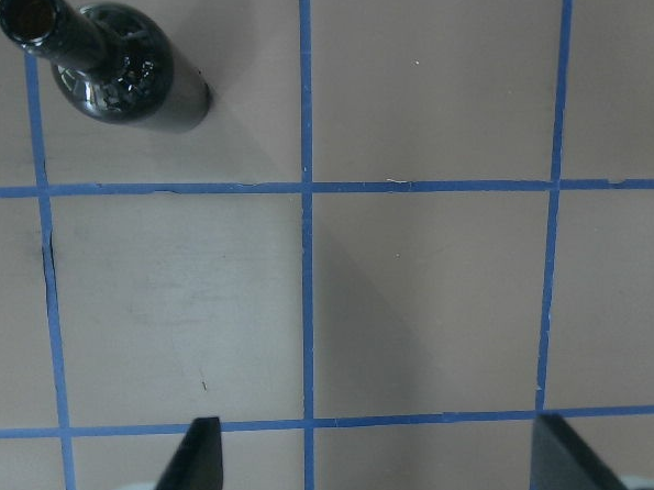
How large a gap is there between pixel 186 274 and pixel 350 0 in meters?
0.292

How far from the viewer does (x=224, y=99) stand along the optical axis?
0.461m

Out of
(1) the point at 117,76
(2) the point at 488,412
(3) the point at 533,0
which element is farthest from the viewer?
(2) the point at 488,412

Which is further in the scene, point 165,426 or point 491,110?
point 165,426

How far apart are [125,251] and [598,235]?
0.458 m

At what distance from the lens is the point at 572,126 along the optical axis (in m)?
0.480

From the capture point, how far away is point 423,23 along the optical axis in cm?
45.8

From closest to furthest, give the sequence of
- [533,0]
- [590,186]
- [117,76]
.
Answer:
[117,76] < [533,0] < [590,186]

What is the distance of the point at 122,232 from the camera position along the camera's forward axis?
47.6 cm

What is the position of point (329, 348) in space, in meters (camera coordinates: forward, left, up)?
(0.504, -0.002, -0.103)

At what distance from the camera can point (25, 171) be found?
1.519 feet

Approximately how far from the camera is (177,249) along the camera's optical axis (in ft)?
1.580

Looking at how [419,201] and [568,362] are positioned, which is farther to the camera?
[568,362]

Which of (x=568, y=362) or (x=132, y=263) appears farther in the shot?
(x=568, y=362)

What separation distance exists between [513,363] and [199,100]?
1.287 feet

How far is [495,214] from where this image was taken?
0.490 meters

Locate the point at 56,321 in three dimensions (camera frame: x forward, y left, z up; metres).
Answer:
(0.487, 0.256, -0.073)

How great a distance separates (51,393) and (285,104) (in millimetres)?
358

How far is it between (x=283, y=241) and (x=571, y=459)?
38.2cm

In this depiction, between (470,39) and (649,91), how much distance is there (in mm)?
181

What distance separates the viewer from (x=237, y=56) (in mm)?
456

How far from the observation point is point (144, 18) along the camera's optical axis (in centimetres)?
30.7

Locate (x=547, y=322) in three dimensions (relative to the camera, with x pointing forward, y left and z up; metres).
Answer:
(0.511, -0.223, -0.078)
